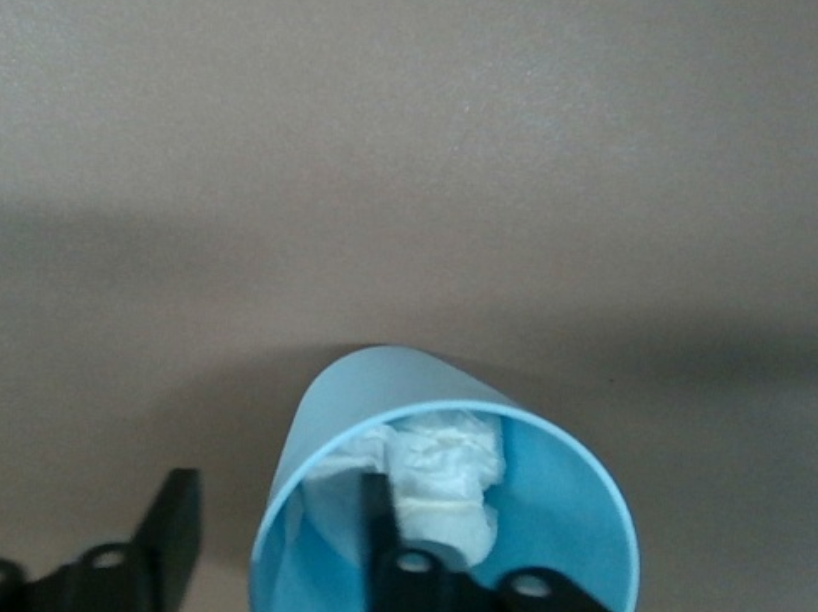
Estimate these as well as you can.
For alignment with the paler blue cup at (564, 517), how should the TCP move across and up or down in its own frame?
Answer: 7.0 cm to the right; 0.6 cm up
